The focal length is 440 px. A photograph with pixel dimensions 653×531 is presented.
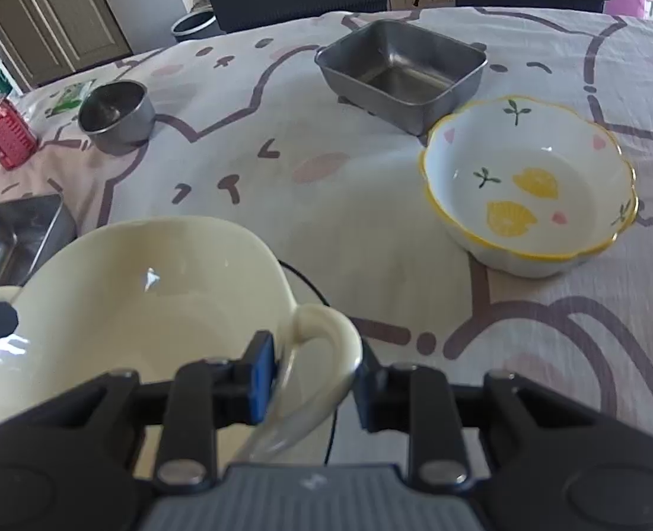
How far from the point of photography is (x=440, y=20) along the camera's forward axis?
0.475 meters

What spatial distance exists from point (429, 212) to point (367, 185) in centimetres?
5.6

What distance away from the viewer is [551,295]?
0.867 ft

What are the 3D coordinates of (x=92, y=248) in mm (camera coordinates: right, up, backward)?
(-116, 7, -198)

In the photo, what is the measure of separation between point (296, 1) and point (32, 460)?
1.007 meters

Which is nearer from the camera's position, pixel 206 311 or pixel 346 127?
pixel 206 311

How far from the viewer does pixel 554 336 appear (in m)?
0.249

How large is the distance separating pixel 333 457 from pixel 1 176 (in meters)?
0.582

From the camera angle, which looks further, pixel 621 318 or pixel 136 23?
pixel 136 23

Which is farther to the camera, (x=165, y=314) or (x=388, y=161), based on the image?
(x=388, y=161)

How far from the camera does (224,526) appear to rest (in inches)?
1.87

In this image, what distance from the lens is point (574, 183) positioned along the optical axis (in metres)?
0.304

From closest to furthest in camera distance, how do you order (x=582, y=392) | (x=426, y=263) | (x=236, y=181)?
(x=582, y=392)
(x=426, y=263)
(x=236, y=181)

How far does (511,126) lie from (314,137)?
6.89 inches

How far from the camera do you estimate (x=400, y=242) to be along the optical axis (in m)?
0.311

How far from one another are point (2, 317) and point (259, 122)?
31.2 centimetres

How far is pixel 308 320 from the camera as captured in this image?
0.461ft

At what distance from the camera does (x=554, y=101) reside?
1.191 ft

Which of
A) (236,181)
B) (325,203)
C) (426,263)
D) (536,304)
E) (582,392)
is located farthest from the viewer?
(236,181)

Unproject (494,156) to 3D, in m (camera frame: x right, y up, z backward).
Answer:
(0.138, 0.087, -0.333)

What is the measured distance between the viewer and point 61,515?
43 mm

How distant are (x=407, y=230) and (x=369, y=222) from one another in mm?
29

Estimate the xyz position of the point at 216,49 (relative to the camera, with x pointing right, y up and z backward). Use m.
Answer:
(-0.149, 0.293, -0.536)
